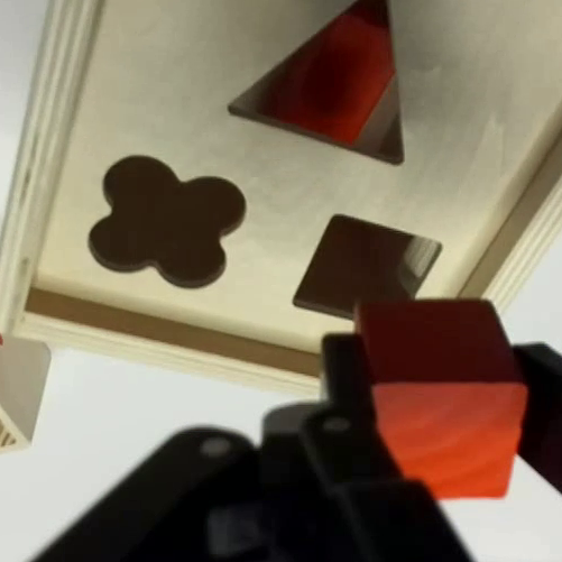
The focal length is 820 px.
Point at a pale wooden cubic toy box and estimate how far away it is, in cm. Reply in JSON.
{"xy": [286, 191], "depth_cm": 21.9}
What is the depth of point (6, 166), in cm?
35.1
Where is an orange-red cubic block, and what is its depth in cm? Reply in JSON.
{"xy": [449, 440], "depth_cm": 15.7}
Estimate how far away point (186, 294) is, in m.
0.238
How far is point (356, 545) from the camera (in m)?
0.093
